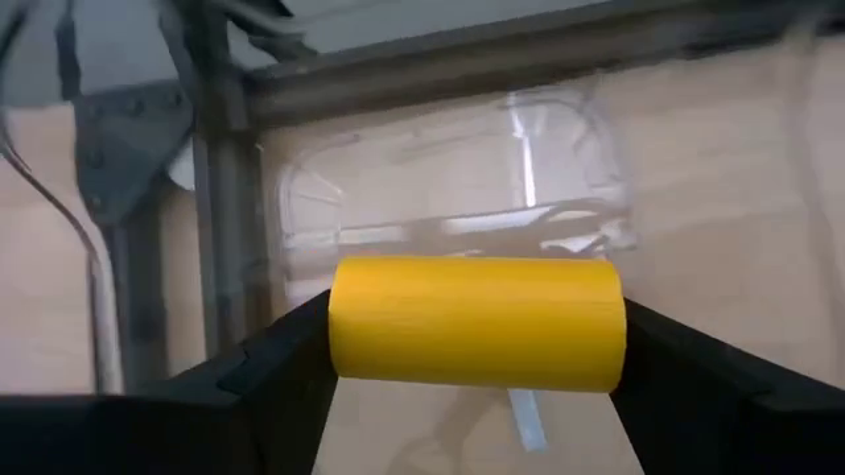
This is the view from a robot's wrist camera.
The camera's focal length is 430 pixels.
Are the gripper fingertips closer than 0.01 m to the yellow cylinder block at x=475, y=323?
Nope.
